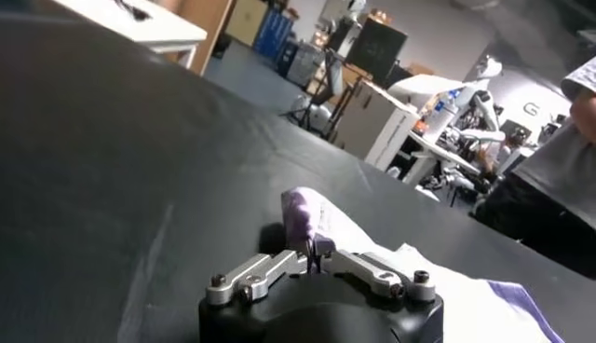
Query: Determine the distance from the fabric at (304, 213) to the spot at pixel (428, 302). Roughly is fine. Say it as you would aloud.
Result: Twelve centimetres
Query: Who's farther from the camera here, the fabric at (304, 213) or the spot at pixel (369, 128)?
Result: The spot at pixel (369, 128)
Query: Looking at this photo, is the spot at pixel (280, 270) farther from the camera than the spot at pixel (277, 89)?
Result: No
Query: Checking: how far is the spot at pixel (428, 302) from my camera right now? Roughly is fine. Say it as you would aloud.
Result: Sixteen centimetres
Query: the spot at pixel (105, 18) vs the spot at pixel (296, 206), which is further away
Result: The spot at pixel (105, 18)
